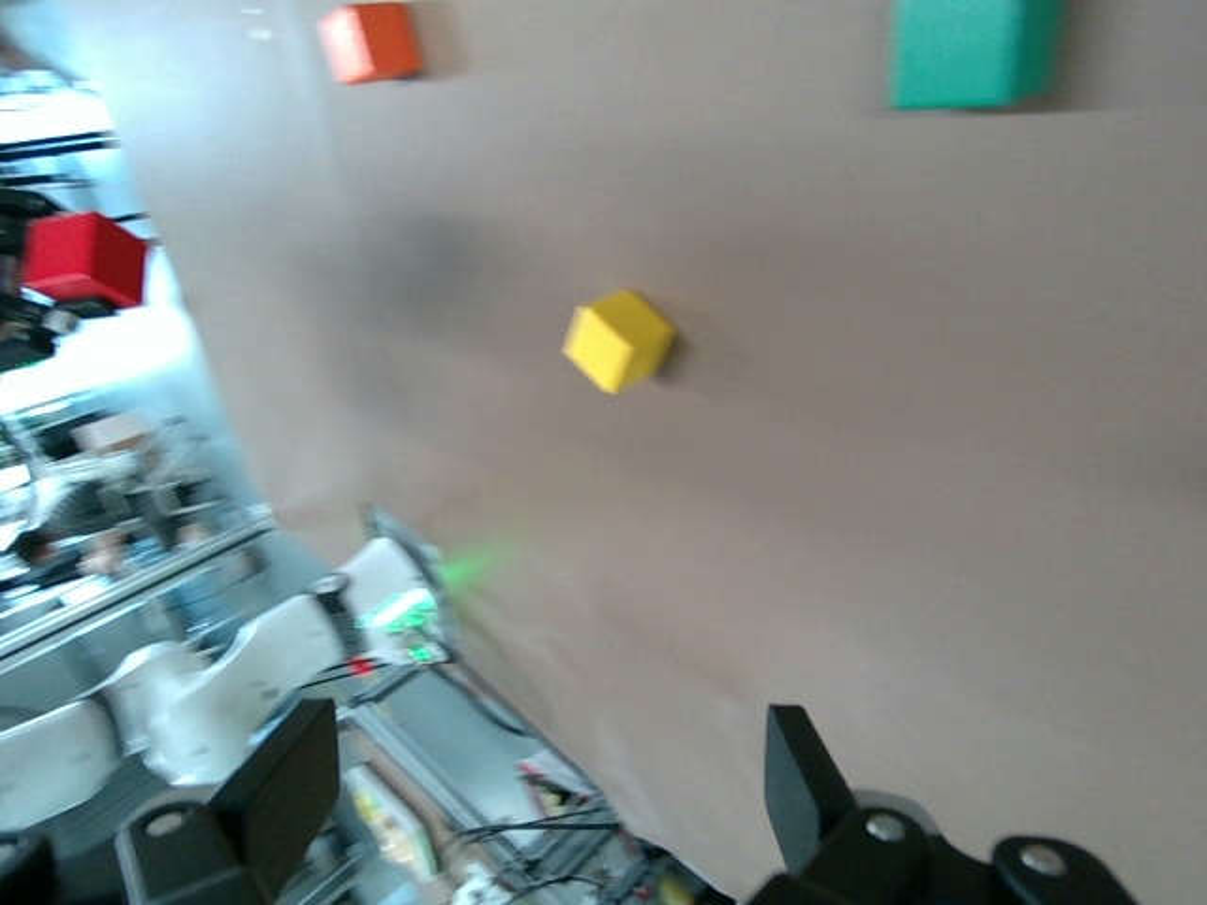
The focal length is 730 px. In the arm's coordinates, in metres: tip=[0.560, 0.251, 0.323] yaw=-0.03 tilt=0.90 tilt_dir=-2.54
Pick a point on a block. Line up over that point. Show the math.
Block: pixel (617, 340)
Spot straight below the gripper: (1050, 308)
Gap right in the picture ≈ -0.246 m
Gap up in the picture ≈ -0.079 m
Picture right, in the arm's axes = (cos(yaw), sin(yaw)) = (cos(-0.03), sin(-0.03)) = (1.000, -0.030)
Picture up, in the arm's axes = (-sin(yaw), cos(yaw)) = (0.030, 1.000)
Move = gap right × picture right + gap up × picture up = -0.246 × (1.000, -0.030) + (-0.079) × (0.030, 1.000) = (-0.248, -0.072) m
New position = tip + move = (0.560, 0.251) + (-0.248, -0.072) = (0.312, 0.179) m
Distance to move = √((-0.248)² + (-0.072)²) = 0.258 m
Lined up to begin with (within 0.02 m)? 0.258 ≥ 0.02, so no
